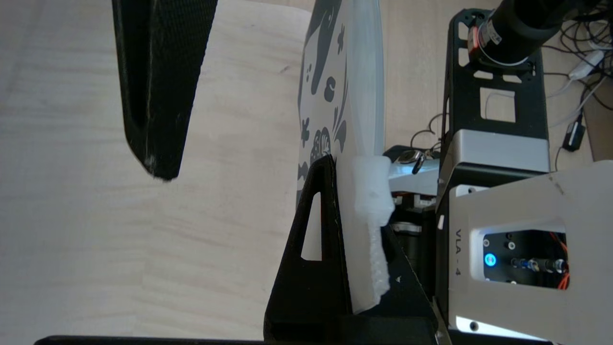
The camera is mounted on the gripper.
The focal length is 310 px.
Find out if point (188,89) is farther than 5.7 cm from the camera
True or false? true
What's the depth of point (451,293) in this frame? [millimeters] 417 mm
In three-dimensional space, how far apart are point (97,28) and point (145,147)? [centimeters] 27.6 cm
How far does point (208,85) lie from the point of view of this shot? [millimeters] 270 mm
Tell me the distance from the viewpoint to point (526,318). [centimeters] 28.7 cm
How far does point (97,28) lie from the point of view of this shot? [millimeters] 270 mm
